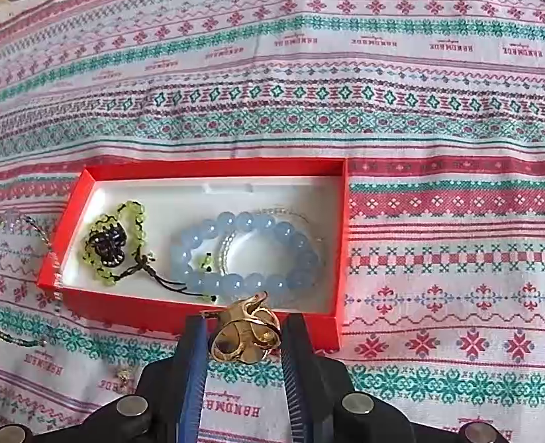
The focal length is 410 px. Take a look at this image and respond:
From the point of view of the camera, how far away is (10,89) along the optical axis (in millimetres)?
484

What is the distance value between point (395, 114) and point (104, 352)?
28.4 cm

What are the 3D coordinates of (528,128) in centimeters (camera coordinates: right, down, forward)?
(20.9, -7.5, 27.8)

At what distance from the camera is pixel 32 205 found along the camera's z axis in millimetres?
329

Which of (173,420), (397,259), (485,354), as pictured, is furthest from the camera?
(397,259)

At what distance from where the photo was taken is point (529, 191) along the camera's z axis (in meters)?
0.247

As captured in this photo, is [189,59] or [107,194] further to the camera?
[189,59]

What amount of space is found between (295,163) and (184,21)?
0.285 metres

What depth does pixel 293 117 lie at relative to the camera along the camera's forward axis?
31.7 cm

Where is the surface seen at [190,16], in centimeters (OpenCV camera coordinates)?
(-9.1, -23.5, 41.9)

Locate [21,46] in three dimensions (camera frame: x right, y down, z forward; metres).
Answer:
(-0.381, -0.271, 0.496)

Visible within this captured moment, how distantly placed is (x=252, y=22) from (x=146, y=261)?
0.285 m

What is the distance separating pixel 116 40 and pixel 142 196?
28.2 cm

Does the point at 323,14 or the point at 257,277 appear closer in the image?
the point at 257,277

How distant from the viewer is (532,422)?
0.582 ft

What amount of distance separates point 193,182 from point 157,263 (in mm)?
59

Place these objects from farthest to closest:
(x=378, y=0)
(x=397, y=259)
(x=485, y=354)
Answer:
(x=378, y=0)
(x=397, y=259)
(x=485, y=354)

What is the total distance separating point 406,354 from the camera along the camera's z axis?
0.212 m

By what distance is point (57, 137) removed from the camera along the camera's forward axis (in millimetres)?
372

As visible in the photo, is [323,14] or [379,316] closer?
[379,316]

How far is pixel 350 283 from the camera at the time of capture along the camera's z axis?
0.839 feet

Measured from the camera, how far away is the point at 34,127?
387mm

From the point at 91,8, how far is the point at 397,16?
397 millimetres
